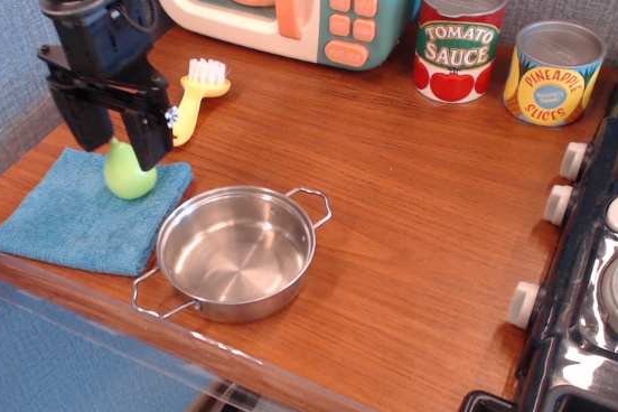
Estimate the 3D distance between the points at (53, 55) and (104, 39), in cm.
5.5
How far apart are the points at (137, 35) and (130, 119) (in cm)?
5.2
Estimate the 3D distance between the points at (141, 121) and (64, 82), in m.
0.068
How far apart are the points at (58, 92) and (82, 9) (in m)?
0.077
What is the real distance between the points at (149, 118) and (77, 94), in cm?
6.4
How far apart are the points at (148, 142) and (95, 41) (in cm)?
6.5
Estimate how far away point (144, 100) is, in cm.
39.9
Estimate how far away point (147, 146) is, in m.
0.415
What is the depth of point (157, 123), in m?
0.413
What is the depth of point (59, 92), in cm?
42.7
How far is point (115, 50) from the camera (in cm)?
40.0
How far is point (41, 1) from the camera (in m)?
0.378
